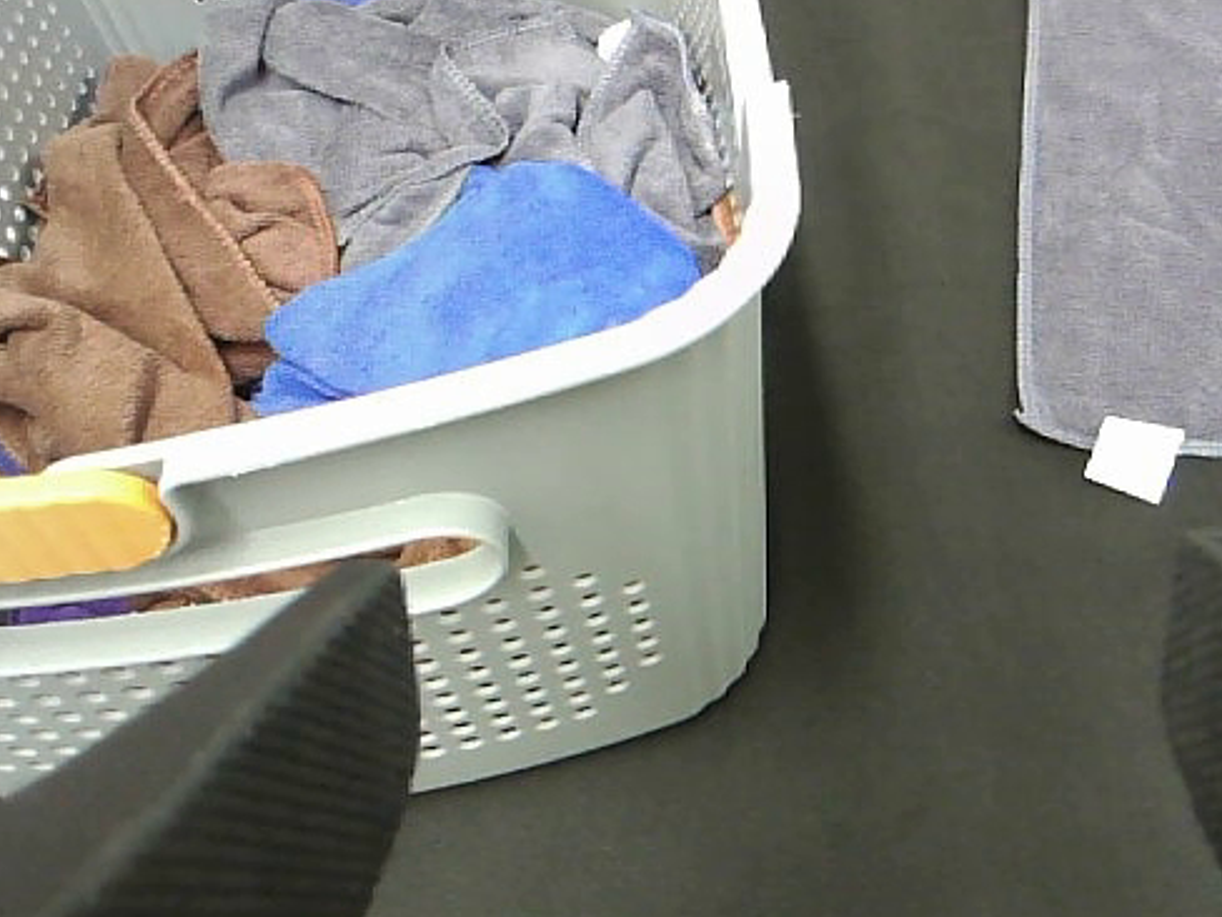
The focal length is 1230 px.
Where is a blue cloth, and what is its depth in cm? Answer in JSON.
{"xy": [544, 254], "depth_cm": 41.6}
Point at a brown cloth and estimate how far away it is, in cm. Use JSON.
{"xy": [121, 339], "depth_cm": 38.9}
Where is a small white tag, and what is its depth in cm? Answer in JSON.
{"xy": [1135, 454], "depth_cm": 43.0}
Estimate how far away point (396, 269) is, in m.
0.430
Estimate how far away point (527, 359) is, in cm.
22.0
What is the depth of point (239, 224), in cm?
43.3
